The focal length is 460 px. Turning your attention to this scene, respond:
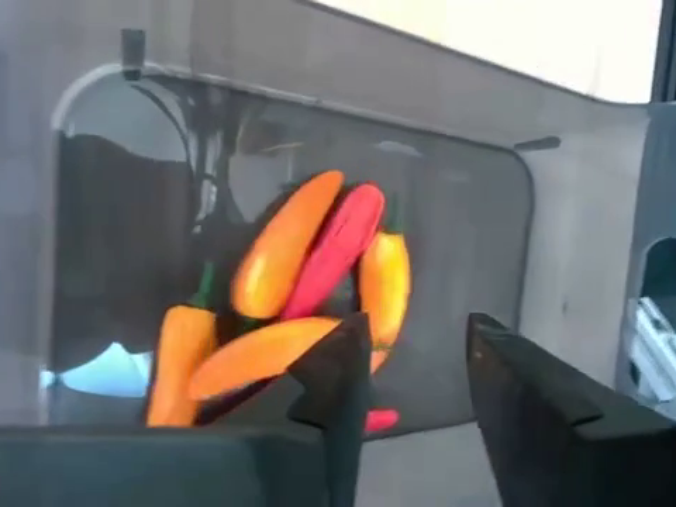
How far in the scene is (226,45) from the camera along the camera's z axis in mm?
139

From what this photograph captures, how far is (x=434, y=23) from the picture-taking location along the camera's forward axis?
0.167 metres

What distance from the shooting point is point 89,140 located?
0.418 ft

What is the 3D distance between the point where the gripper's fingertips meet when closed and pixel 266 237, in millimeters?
56

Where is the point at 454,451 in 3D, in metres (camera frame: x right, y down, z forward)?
(0.050, 0.085, 0.191)

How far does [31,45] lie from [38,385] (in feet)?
0.287

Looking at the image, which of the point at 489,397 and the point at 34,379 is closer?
the point at 489,397

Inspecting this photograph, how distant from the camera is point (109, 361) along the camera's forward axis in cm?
13.6

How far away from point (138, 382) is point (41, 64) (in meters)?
0.089

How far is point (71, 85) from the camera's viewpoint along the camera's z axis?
125 mm

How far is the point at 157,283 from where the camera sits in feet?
0.454

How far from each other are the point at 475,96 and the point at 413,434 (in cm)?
13.9

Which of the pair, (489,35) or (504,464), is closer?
(504,464)

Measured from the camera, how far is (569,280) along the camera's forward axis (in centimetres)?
21.4

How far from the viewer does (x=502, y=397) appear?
0.259ft

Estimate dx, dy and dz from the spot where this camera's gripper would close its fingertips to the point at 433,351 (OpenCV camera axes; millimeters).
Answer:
(18, 20, 75)

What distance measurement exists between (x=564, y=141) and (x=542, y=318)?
0.084 metres

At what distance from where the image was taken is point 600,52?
205 millimetres

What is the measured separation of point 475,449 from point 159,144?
0.173 metres

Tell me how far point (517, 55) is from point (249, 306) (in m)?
0.149

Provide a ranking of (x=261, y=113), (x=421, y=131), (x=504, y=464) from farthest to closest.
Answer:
(x=421, y=131) → (x=261, y=113) → (x=504, y=464)

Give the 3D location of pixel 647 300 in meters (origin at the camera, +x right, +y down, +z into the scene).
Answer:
(0.177, 0.027, 0.243)

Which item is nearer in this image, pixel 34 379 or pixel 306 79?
pixel 34 379

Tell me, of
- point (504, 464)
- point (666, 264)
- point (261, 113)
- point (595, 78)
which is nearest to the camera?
point (504, 464)

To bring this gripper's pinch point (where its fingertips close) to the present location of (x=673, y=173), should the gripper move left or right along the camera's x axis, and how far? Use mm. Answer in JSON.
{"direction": "right", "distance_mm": 91}

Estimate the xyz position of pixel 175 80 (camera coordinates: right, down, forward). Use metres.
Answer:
(-0.046, -0.049, 0.134)

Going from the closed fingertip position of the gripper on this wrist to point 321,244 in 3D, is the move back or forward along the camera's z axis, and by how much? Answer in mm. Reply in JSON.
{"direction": "forward", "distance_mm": 35}
